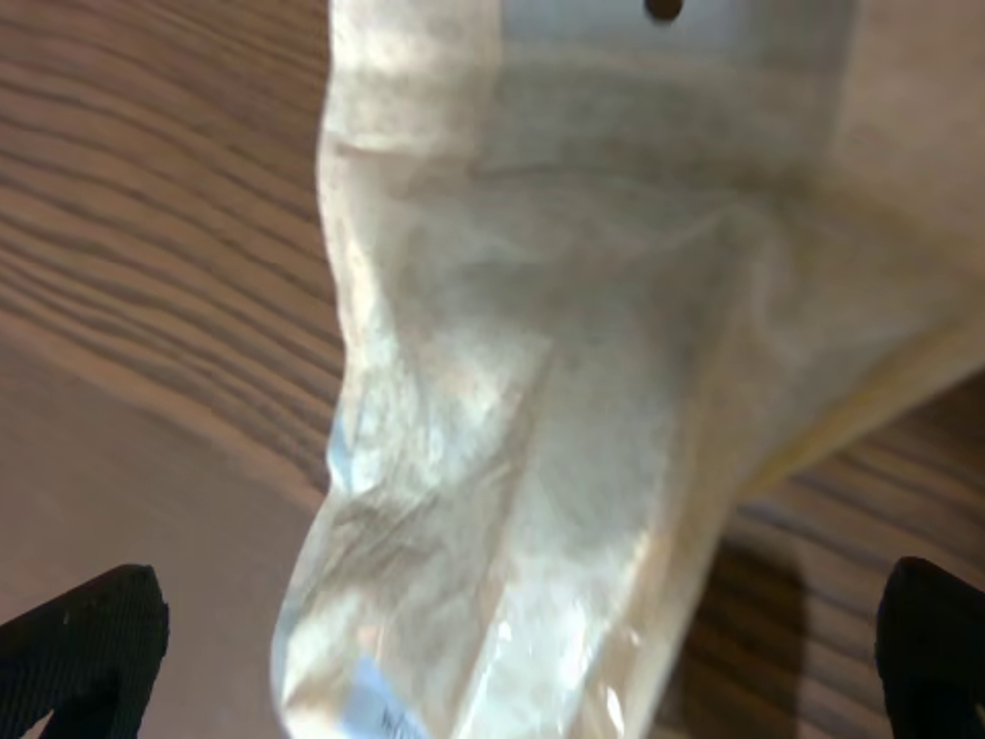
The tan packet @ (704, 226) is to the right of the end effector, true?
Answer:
yes
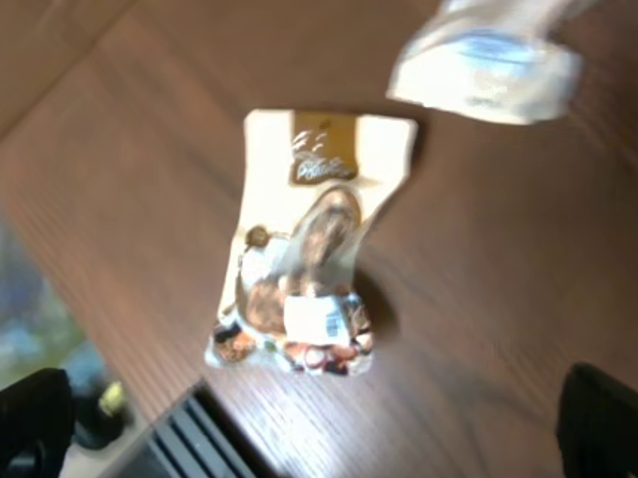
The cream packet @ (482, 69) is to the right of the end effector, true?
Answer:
yes
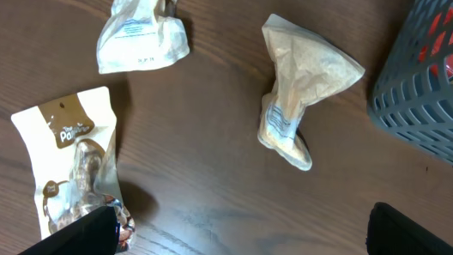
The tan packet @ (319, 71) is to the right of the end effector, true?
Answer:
yes
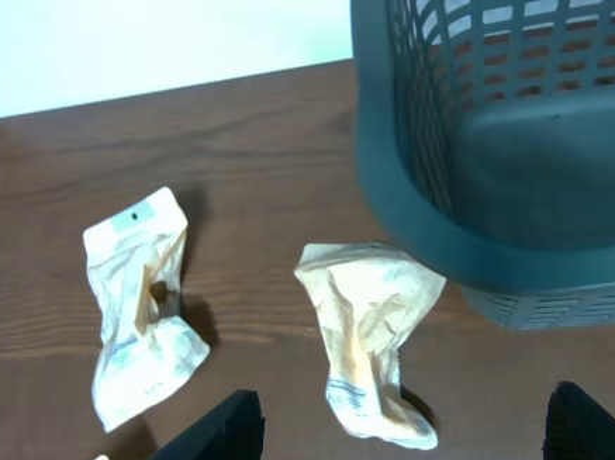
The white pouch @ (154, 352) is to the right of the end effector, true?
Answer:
no
